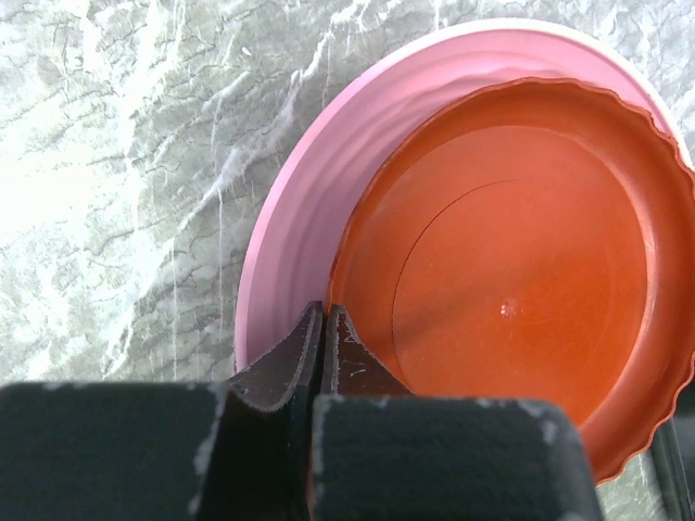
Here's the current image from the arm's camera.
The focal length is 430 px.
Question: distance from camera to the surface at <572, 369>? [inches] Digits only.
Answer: 7.6

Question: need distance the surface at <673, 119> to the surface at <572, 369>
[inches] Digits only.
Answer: 5.7

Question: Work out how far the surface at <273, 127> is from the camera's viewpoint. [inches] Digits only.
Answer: 5.5

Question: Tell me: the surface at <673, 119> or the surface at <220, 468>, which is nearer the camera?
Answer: surface at <220, 468>

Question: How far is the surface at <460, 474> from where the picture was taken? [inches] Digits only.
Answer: 1.2

